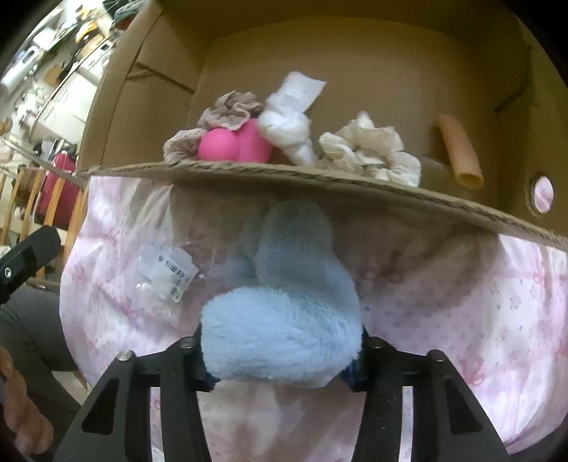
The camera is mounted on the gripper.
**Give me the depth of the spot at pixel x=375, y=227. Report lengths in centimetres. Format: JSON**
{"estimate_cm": 11.7}

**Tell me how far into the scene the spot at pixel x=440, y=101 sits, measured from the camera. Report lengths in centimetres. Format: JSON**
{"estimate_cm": 9.7}

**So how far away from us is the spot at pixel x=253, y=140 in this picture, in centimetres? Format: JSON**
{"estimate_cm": 12.9}

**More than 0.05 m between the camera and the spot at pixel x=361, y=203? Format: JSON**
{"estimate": true}

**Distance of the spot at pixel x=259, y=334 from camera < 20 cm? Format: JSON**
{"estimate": true}

